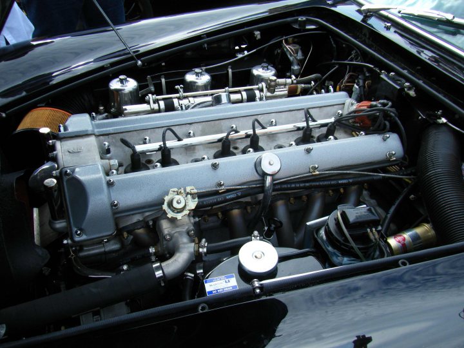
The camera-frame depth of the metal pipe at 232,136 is 1.26 m.
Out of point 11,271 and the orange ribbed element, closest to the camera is point 11,271.
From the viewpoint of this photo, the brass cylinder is 1.15 m away.
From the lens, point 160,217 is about 1.13 m away.
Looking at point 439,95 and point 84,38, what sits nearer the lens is point 439,95.
